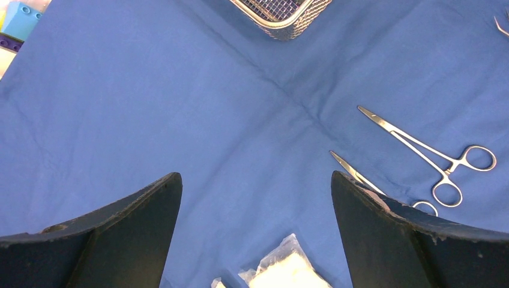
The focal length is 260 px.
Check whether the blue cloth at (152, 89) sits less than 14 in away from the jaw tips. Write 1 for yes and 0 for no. 1
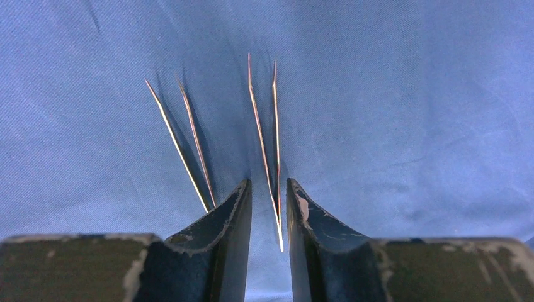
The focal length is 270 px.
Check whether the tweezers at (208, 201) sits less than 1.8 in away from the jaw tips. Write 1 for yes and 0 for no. 1
